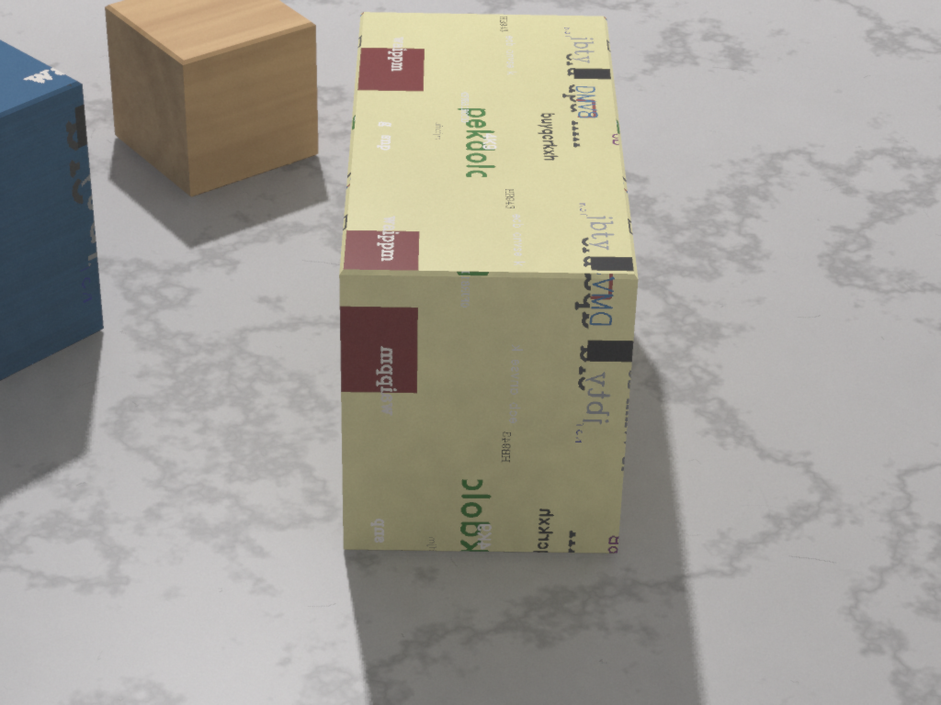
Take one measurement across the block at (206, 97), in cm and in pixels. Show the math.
Real size: about 5.9 cm
Opposite edges: (112, 99), (316, 95)
Size in pixels = sqrt((316 - 112)^2 + (99 - 95)^2) = 204 px
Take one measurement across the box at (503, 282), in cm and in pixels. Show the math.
Real size: about 6.0 cm
Opposite edges: (339, 280), (637, 284)
Size in pixels = sqrt((637 - 339)^2 + (284 - 280)^2) = 298 px
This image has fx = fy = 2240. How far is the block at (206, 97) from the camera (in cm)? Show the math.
Distance = focal length * real size / size in pixels = 2240 * 5.9 / 204 = 64.8 cm
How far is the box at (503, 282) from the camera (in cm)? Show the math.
Distance = focal length * real size / size in pixels = 2240 * 6.0 / 298 = 45.1 cm
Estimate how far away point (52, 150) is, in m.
0.523
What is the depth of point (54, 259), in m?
0.538
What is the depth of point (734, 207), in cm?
61.7
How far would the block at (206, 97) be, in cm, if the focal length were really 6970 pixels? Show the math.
Distance = focal length * real size / size in pixels = 6970 * 5.9 / 204 = 201.6 cm
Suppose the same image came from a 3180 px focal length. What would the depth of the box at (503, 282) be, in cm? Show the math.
Distance = focal length * real size / size in pixels = 3180 * 6.0 / 298 = 64.0 cm
